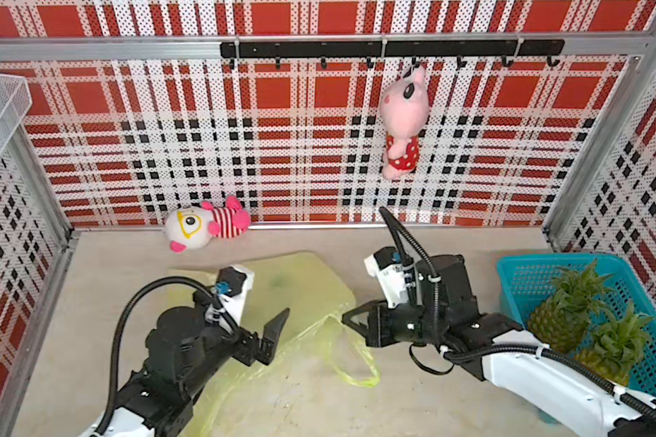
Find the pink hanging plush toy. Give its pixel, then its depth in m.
(402, 104), 0.918 m
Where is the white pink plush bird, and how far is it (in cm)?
(187, 228), 114.1 cm
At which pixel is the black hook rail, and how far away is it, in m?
(322, 51), 0.901 m
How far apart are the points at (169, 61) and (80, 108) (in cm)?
21.5
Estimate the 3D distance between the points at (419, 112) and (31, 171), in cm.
80.5
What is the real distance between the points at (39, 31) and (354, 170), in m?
0.677
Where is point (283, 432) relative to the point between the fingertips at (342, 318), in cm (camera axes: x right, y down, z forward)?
-9.9, 20.6, 5.8
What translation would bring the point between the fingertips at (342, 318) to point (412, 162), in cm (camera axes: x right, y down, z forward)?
15.2, -29.3, 15.7
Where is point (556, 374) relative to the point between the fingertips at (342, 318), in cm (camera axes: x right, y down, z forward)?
19.3, 3.5, -31.1
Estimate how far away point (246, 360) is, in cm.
73.3
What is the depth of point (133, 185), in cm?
119.1
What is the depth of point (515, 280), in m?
1.059
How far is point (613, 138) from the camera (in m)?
1.039
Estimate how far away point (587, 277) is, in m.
0.871
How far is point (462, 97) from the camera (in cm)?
102.1
